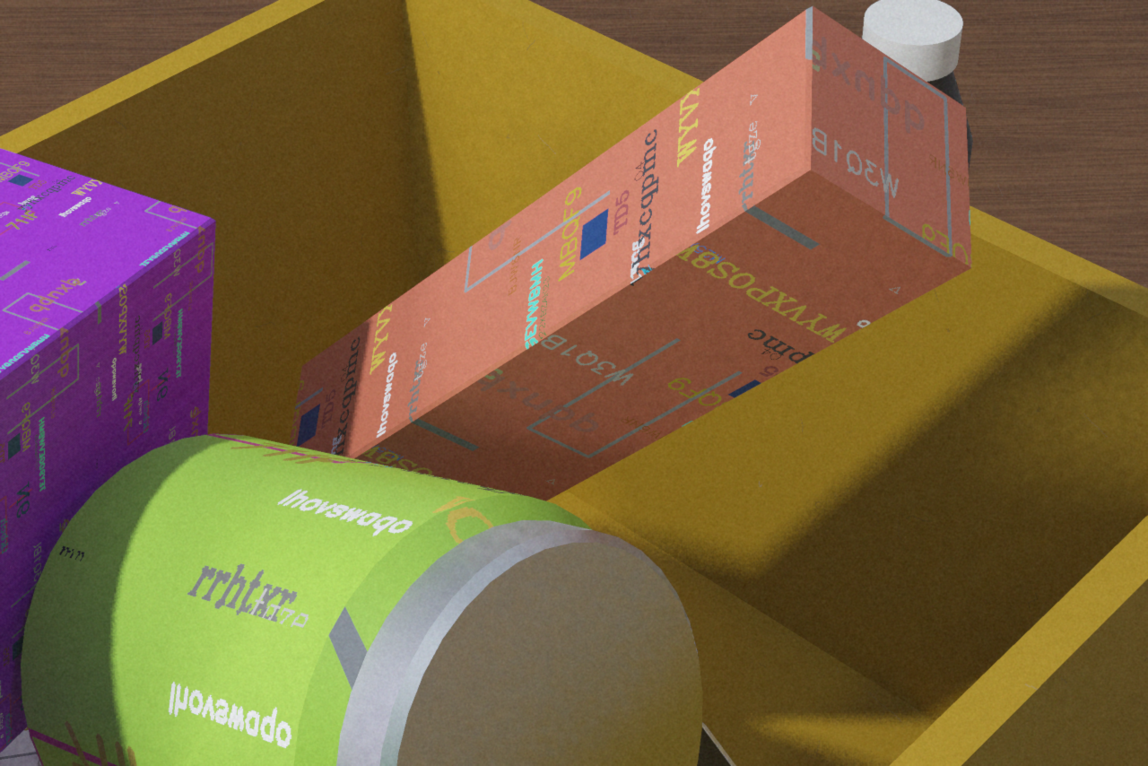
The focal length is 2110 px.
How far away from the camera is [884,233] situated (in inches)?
15.41

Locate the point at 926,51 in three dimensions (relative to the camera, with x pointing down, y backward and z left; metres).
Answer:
(-0.100, -0.637, -0.107)

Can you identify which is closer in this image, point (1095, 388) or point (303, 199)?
point (1095, 388)

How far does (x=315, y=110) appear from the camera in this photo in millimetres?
611

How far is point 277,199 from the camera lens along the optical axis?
0.616 meters

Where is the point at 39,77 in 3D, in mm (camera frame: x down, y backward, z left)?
(-359, -2476, 627)

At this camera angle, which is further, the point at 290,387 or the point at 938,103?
the point at 290,387

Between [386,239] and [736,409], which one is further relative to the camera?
[386,239]

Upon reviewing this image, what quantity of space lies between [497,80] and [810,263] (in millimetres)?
224

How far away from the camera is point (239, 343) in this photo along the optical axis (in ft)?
2.071

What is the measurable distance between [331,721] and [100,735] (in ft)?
0.218

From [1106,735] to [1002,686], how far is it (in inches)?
2.44

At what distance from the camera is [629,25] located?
8.417 feet

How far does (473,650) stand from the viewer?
0.363m

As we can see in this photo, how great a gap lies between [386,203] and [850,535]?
0.179 metres

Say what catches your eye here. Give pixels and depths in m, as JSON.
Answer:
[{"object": "box", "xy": [663, 274], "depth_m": 0.407}]

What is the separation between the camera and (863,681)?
62.0 centimetres

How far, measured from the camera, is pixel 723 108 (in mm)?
408
